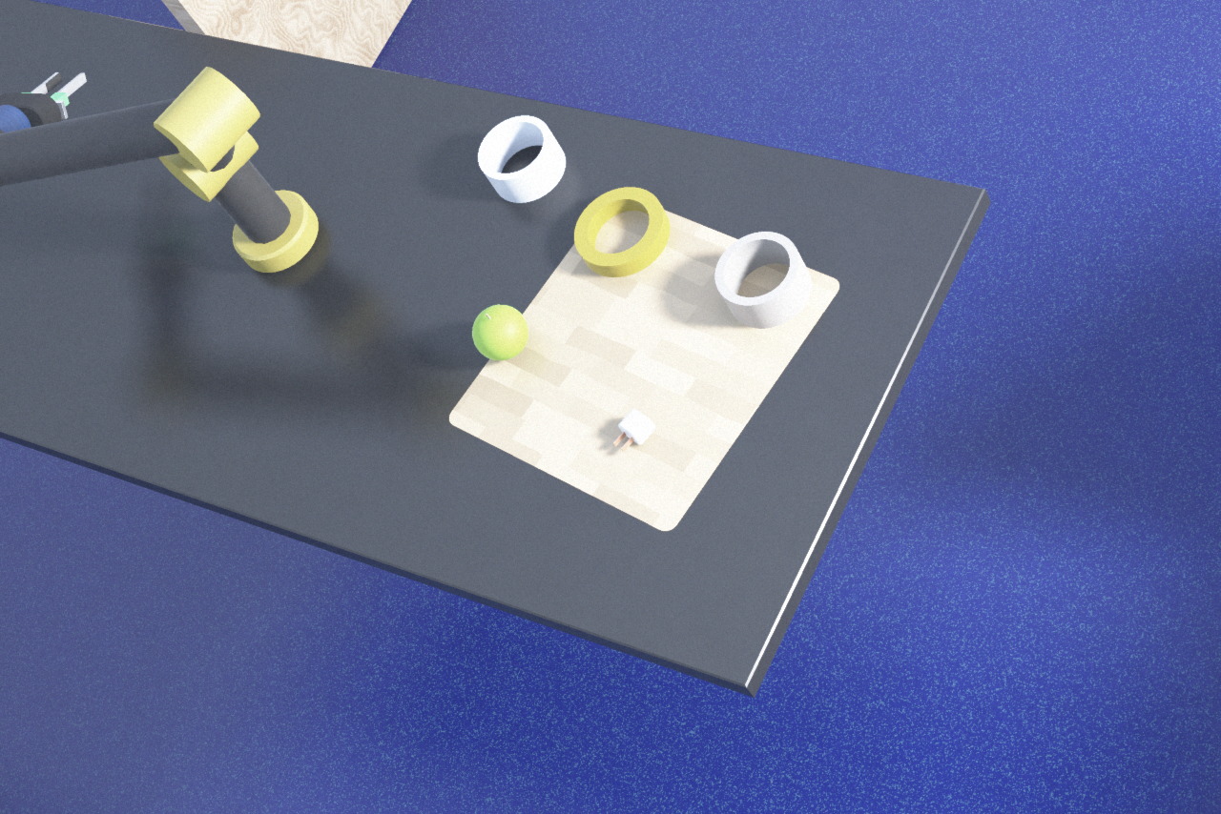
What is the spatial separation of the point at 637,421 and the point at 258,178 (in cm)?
60.1

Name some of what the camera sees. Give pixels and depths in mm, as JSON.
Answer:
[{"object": "plug", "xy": [634, 429], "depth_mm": 2466}]

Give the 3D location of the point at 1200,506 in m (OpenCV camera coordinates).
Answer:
(0.798, 0.135, 3.074)

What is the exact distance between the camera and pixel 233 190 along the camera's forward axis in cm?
270.7

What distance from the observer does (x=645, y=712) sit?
10.569 ft

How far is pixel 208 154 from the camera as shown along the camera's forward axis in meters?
2.498

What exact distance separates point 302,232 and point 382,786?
0.935 meters

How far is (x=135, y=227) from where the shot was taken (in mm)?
2944

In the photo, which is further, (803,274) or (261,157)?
(261,157)

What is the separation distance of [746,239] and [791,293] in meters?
0.088

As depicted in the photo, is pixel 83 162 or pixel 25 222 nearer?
pixel 83 162

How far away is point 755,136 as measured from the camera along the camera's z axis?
3689 mm

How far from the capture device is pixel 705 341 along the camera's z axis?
2518 millimetres

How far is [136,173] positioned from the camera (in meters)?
2.995

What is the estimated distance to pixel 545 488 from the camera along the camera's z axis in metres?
2.496

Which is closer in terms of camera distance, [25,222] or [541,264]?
[541,264]

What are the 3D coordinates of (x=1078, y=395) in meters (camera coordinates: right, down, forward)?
(0.665, -0.017, 3.230)

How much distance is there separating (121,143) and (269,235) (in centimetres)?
27.4
